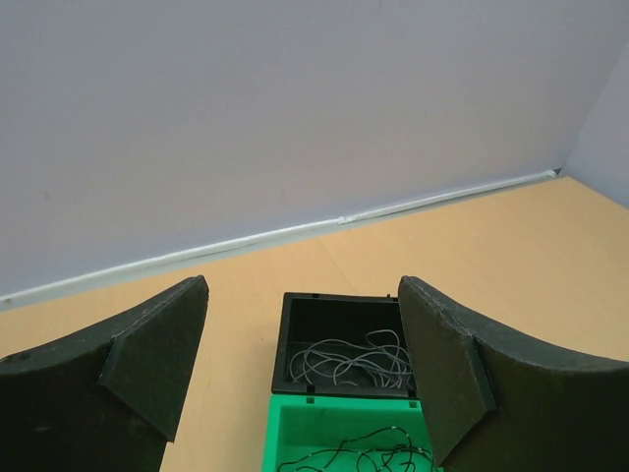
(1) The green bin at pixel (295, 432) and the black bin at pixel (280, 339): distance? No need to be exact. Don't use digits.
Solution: Eight centimetres.
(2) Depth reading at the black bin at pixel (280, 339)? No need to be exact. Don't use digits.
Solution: Thirty-seven centimetres.
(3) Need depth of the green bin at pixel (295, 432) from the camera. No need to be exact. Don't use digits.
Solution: Thirty-five centimetres.
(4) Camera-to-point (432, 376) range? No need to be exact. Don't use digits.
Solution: Eleven centimetres.
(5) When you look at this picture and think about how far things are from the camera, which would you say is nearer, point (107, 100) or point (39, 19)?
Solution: Point (39, 19).
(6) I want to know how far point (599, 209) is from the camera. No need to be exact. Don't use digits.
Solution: Seventy-two centimetres.
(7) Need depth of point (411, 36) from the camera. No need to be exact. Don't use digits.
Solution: Fifty-two centimetres.
